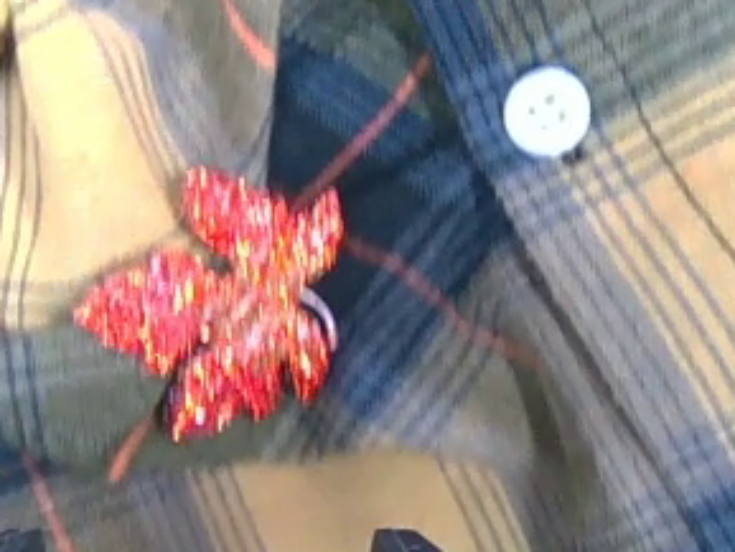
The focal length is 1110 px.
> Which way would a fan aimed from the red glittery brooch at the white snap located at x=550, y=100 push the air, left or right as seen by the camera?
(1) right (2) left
1
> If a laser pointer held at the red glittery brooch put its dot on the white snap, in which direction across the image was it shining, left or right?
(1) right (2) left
1
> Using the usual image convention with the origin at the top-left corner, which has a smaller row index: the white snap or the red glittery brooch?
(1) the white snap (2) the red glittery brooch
1
